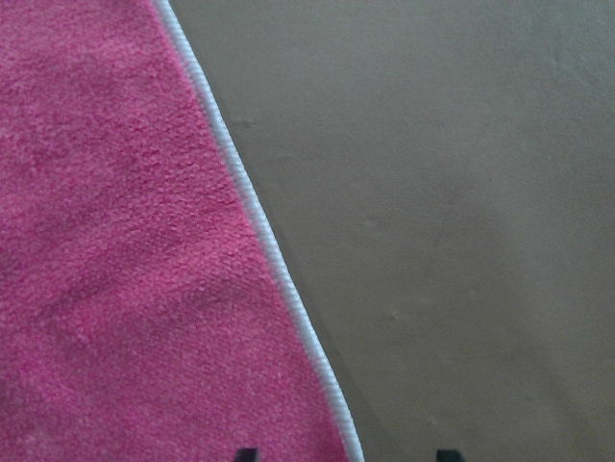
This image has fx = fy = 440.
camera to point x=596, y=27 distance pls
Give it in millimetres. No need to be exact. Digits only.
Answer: 164
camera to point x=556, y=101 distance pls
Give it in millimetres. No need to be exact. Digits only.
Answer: 164
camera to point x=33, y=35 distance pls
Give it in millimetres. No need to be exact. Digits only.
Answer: 180
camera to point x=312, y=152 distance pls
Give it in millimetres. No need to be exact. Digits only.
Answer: 170
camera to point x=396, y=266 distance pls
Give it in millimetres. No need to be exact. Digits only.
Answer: 166
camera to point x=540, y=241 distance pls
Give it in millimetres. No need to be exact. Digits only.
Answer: 163
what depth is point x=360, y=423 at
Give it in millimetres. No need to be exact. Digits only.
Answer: 165
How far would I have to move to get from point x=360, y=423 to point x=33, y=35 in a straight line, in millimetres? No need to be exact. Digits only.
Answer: 201
